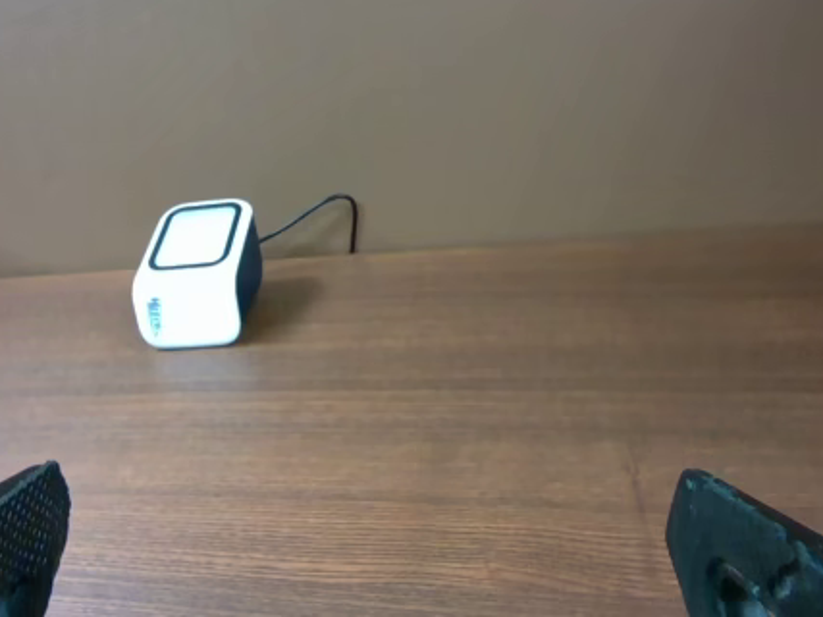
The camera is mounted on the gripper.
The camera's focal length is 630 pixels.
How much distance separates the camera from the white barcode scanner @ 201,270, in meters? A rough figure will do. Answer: Maybe 0.50 meters.
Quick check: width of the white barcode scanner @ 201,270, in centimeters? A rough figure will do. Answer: Somewhere near 10 centimeters.
